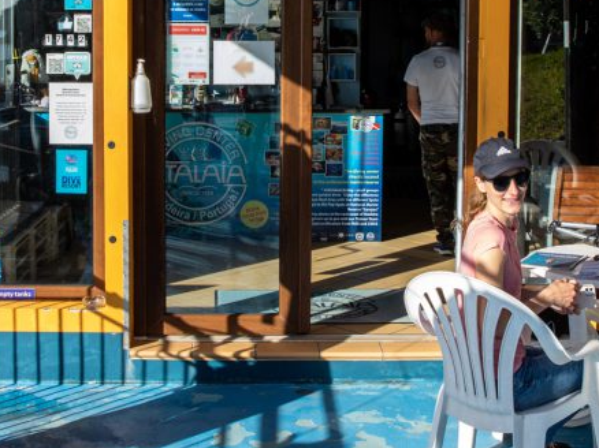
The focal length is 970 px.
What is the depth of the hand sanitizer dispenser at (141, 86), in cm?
526.6
